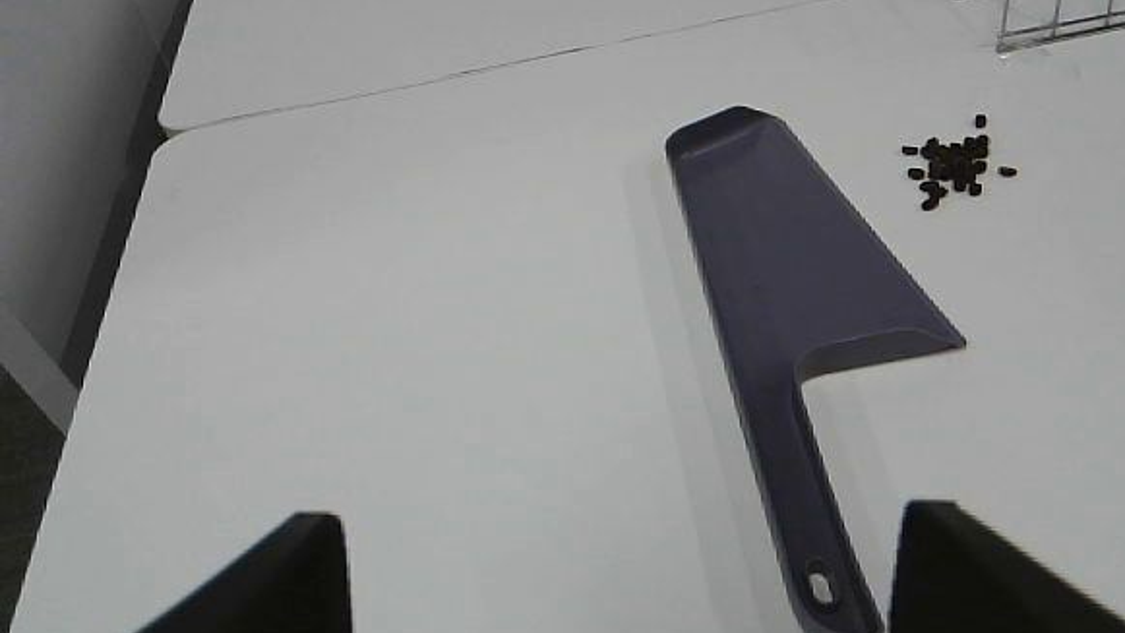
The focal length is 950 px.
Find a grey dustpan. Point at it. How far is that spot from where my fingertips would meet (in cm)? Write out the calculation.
Where the fingertips would meet: pixel (615, 574), depth ~ 12.1 cm
Grey dustpan: pixel (804, 271), depth ~ 48.4 cm
Ahead = object depth - fingertip depth = 48.4 - 12.1 = 36.3 cm
Right of the fingertips ~ 9.6 cm
Down from the fingertips ~ -5.8 cm
Straight-line distance = sqrt(ahead**2 + right**2 + down**2) = sqrt(36.3**2 + 9.6**2 + (-5.8)**2) = 38.0 cm
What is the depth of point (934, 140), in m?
0.54
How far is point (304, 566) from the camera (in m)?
0.10
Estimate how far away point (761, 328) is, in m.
0.46
